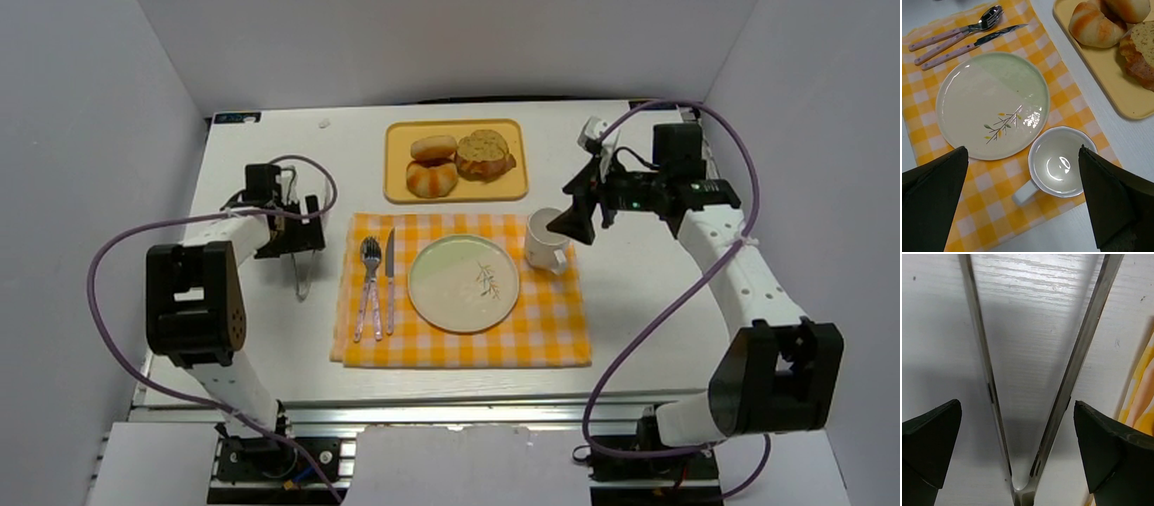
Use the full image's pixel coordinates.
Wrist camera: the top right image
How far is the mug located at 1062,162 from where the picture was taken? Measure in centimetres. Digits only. 33.2
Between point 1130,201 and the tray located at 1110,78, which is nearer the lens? point 1130,201
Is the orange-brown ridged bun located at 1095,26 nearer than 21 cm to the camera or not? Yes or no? no
